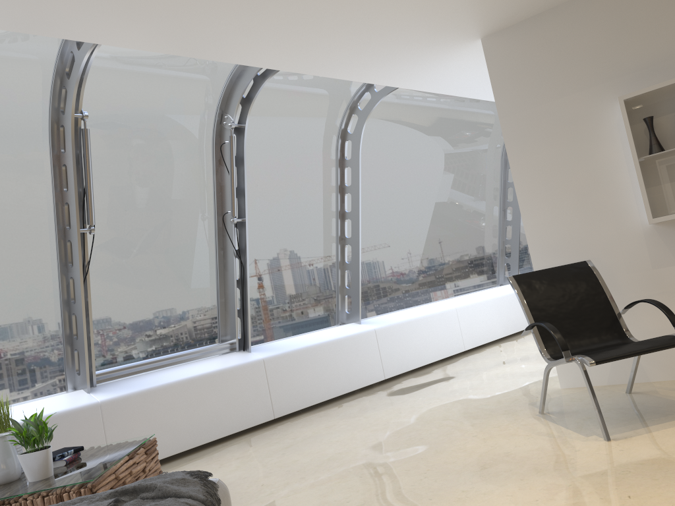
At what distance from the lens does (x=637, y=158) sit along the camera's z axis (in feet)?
13.3

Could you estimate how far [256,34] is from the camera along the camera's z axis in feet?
13.0

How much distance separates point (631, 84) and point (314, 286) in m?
3.73

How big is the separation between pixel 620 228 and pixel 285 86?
3.29 metres

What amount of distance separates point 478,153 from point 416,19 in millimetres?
4586

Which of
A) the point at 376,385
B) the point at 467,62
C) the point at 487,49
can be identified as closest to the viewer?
the point at 487,49

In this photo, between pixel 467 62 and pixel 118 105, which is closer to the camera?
pixel 118 105

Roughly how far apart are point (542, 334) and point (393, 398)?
2090mm

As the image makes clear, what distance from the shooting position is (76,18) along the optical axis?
3.34m

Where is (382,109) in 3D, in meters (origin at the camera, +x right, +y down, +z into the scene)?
(0.53, -1.67, 6.82)

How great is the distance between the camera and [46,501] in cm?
280

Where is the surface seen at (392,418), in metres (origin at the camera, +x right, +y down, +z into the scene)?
(0.45, 1.35, 4.77)

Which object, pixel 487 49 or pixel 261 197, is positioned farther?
pixel 261 197

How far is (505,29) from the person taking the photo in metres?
4.70

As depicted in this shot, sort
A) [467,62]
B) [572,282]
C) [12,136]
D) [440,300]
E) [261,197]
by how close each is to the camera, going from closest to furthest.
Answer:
[572,282], [12,136], [467,62], [261,197], [440,300]

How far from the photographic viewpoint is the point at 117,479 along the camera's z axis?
10.1ft

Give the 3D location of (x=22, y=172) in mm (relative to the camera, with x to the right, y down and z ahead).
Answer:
(-2405, -611, 4458)

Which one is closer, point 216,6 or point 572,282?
point 216,6

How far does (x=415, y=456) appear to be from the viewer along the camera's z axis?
3585 mm

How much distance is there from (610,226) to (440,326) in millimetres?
3288

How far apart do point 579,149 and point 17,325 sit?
14.8ft

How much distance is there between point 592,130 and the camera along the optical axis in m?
4.37

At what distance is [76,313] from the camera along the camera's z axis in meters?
4.65
